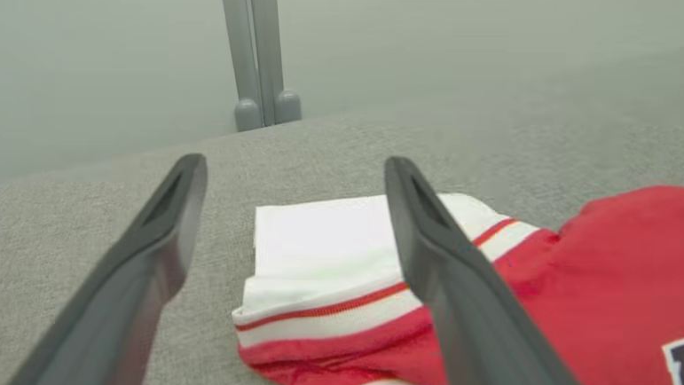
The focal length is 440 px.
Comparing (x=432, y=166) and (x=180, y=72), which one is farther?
(x=180, y=72)

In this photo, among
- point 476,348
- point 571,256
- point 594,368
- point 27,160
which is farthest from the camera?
point 27,160

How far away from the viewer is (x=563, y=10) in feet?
2.573

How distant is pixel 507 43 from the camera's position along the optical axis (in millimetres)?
781

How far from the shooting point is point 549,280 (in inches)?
7.94

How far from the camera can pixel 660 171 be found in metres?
0.297

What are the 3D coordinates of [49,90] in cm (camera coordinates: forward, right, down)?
(52.5, -39.3, -13.5)

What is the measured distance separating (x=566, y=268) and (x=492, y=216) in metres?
0.040

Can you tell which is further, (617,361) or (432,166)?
(432,166)

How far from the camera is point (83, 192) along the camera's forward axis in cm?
28.8

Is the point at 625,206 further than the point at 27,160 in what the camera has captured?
No

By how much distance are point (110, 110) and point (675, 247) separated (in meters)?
0.616

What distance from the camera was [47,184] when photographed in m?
0.299

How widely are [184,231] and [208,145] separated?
272 millimetres

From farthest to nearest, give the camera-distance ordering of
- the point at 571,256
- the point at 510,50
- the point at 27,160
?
the point at 510,50, the point at 27,160, the point at 571,256

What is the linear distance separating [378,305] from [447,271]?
10.4cm

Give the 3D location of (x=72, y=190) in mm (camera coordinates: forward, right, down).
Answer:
(291, -194, 0)

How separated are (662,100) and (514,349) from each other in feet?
1.315

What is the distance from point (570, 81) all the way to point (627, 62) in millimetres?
86

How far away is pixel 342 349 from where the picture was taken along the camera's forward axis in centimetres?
17.6

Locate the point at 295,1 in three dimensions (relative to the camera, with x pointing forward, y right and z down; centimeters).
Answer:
(58.9, -6.4, -27.1)

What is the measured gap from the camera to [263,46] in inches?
24.03

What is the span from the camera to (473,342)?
7.0 cm
